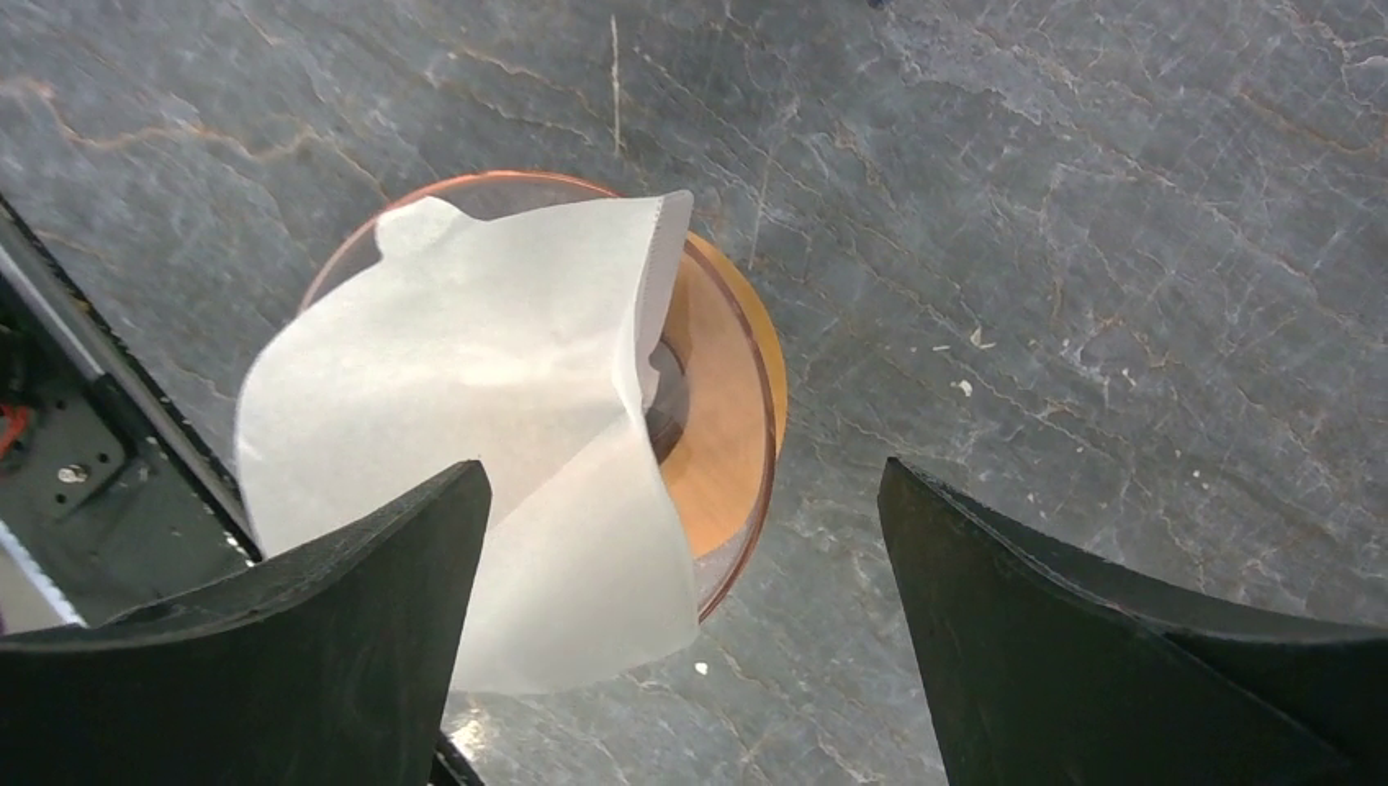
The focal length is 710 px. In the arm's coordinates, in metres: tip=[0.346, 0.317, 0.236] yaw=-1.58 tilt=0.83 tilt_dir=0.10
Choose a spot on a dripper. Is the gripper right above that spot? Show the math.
Dripper: at (724, 429)
Where the gripper would land: (681, 478)
Error right in the image ~ 0.004 m
Error up in the image ~ 0.002 m
Image right, in the arm's axes = (cos(yaw), sin(yaw)) = (cos(-1.58), sin(-1.58)) = (-0.009, -1.000)
Image up, in the arm's axes = (-sin(yaw), cos(yaw)) = (1.000, -0.009)
Move = error right * image right + error up * image up = 0.004 * (-0.009, -1.000) + 0.002 * (1.000, -0.009) = (0.002, -0.004) m
Target = tip + move = (0.346, 0.317) + (0.002, -0.004) = (0.348, 0.313) m
Distance to move = sqrt(0.002**2 + (-0.004)**2) = 0.004 m
Lined up (within 0.02 m)? 0.004 < 0.02, so yes
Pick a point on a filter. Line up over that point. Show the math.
Filter: at (475, 410)
Where the gripper would land: (681, 478)
Error right in the image ~ -0.038 m
Error up in the image ~ 0.016 m
Image right, in the arm's axes = (cos(yaw), sin(yaw)) = (cos(-1.58), sin(-1.58)) = (-0.009, -1.000)
Image up, in the arm's axes = (-sin(yaw), cos(yaw)) = (1.000, -0.009)
Move = error right * image right + error up * image up = -0.038 * (-0.009, -1.000) + 0.016 * (1.000, -0.009) = (0.016, 0.038) m
Target = tip + move = (0.346, 0.317) + (0.016, 0.038) = (0.362, 0.355) m
Distance to move = sqrt(0.016**2 + 0.038**2) = 0.041 m
Lined up to begin with (within 0.02 m)? 0.041 >= 0.02, so no
